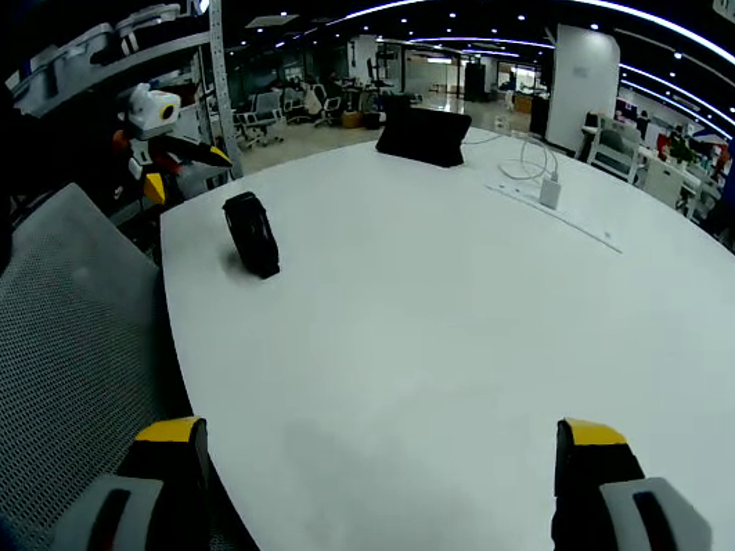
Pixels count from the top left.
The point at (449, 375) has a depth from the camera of 229 mm.
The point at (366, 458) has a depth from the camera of 178 mm.
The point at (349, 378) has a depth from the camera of 233 mm.
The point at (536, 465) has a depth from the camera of 157 mm.
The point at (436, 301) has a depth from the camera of 300 mm.
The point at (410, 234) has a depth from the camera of 404 mm.
